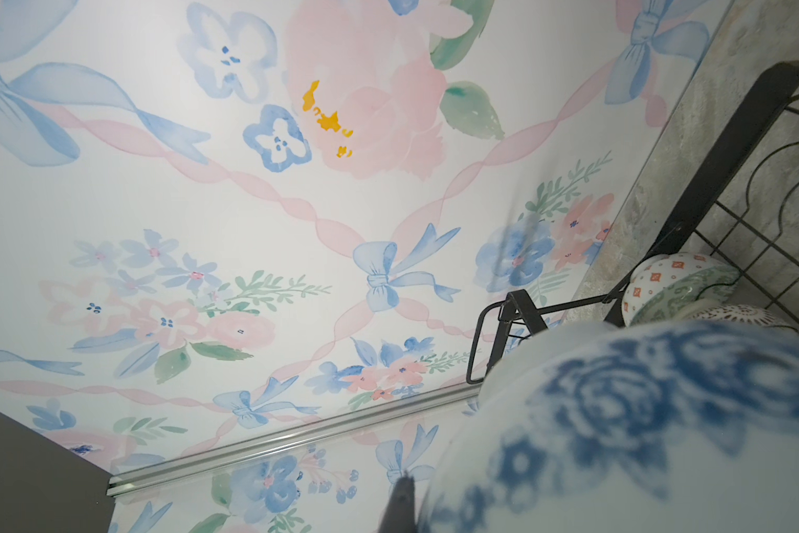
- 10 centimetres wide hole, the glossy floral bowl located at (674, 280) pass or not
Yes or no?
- Yes.
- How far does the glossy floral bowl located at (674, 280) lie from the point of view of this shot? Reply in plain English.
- The distance from the camera to the glossy floral bowl located at (674, 280) is 13.4 inches.
